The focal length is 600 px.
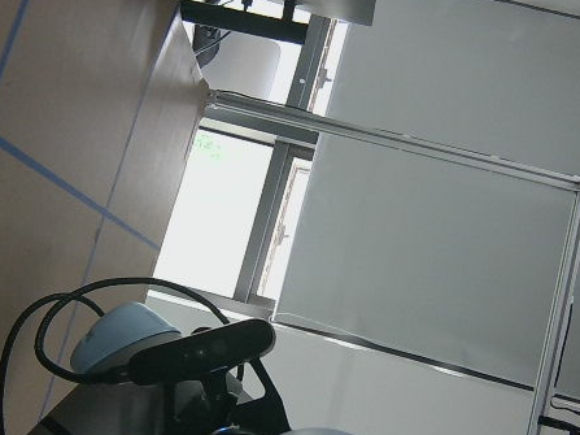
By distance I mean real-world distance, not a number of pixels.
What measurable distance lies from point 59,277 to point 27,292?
0.283ft

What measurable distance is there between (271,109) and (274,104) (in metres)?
0.014

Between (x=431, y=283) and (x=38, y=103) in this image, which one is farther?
(x=431, y=283)

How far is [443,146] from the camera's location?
145.3 cm

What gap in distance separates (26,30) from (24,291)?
0.335m

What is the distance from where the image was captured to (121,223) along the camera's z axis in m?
1.094

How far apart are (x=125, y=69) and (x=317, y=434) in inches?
30.48

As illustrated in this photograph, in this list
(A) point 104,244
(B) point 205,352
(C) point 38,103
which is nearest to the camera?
(B) point 205,352

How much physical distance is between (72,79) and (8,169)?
0.162 m

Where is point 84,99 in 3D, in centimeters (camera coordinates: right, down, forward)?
(-28.1, -16.2, 83.5)

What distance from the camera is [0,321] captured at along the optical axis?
75.4cm

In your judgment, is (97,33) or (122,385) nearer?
(122,385)

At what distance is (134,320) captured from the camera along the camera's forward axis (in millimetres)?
551

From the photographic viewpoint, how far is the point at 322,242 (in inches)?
100.47

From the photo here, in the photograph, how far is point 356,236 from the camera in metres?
2.552

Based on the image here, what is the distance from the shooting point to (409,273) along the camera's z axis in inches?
99.21

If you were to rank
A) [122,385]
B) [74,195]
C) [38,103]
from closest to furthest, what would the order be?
[122,385] < [38,103] < [74,195]

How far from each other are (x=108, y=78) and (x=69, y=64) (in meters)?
0.123

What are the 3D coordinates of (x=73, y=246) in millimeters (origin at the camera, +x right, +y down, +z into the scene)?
(-331, 44, 917)

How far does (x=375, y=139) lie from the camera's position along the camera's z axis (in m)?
1.457

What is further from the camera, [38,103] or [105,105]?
[105,105]

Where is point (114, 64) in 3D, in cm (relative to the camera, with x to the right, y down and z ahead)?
(-25.9, -22.6, 90.4)

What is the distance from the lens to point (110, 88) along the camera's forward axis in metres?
0.913
